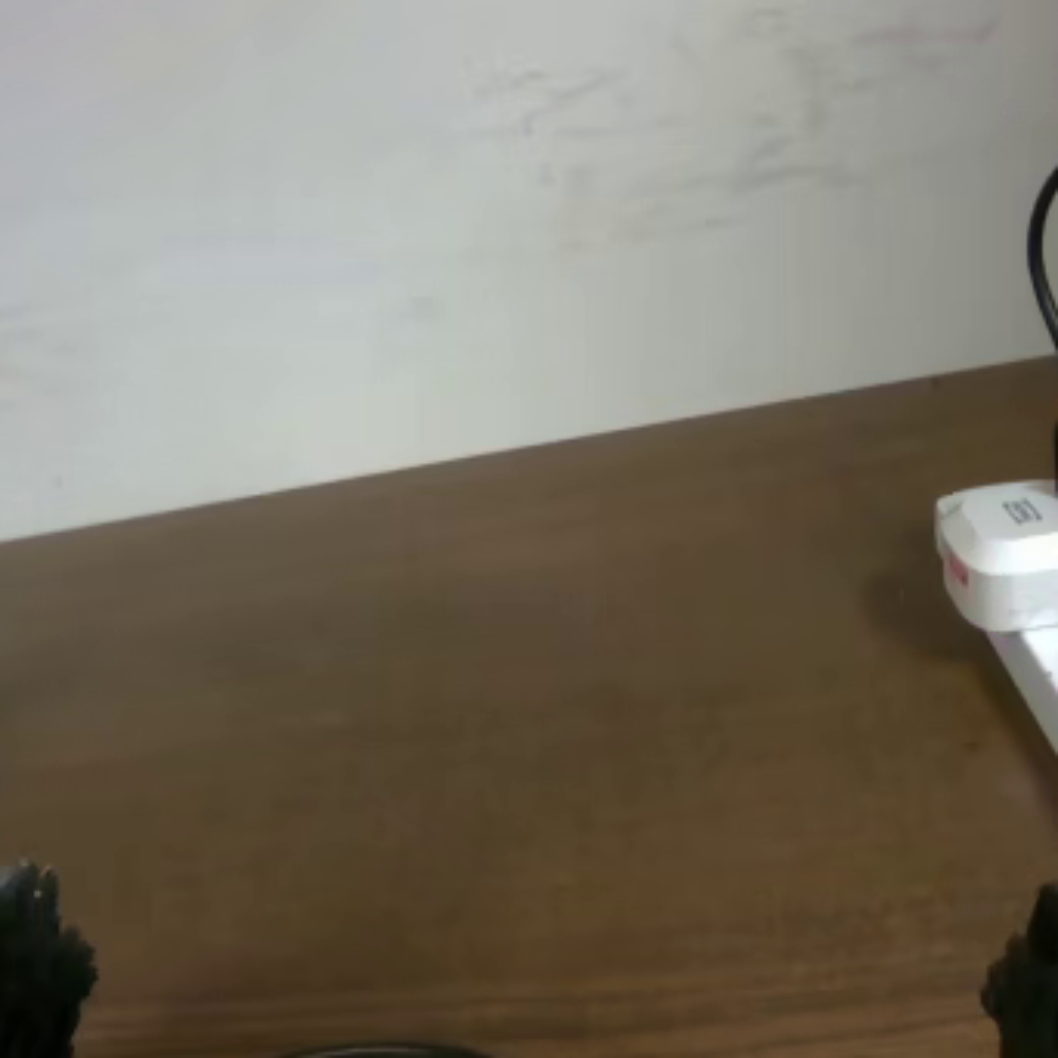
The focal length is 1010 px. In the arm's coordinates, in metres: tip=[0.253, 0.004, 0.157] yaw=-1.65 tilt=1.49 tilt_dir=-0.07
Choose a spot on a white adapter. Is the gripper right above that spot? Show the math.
White adapter: at (1047, 558)
Spot straight below the gripper: below the image
Gap right in the image ≈ 0.144 m
Gap up in the image ≈ 0.222 m
Image right, in the arm's axes = (cos(yaw), sin(yaw)) = (cos(-1.65), sin(-1.65)) = (-0.079, -0.997)
Image up, in the arm's axes = (-sin(yaw), cos(yaw)) = (0.997, -0.079)
Move = gap right × image right + gap up × image up = 0.144 × (-0.079, -0.997) + 0.222 × (0.997, -0.079) = (0.210, -0.161) m
New position = tip + move = (0.253, 0.004) + (0.210, -0.161) = (0.463, -0.157) m
Distance to move = √(0.210² + (-0.161)²) = 0.265 m
Lined up (within 0.02 m)? 0.265 ≥ 0.02, so no
